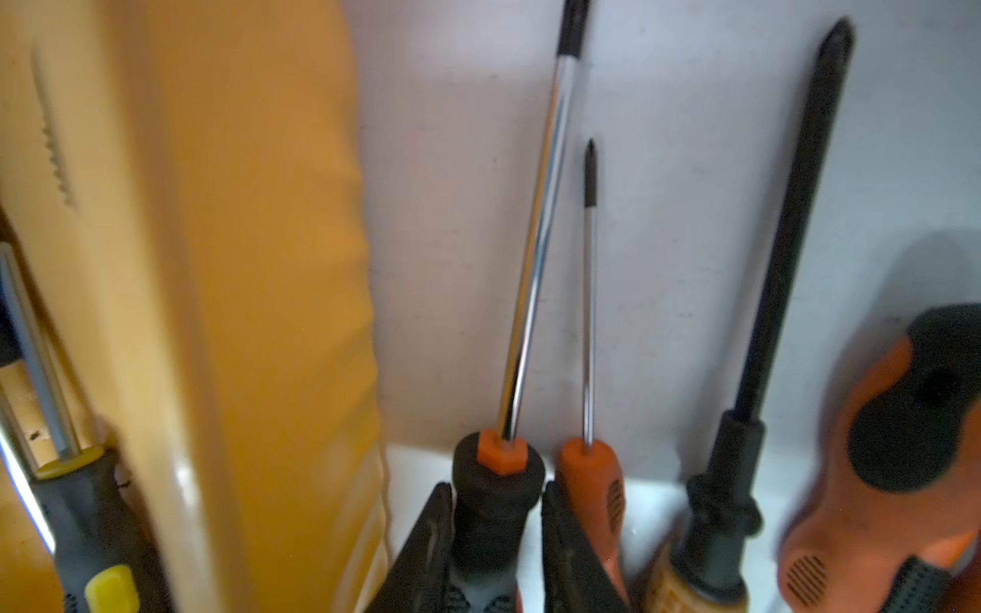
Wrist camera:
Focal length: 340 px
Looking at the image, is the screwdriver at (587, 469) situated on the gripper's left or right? right
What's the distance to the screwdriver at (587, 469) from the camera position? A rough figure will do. about 9 cm
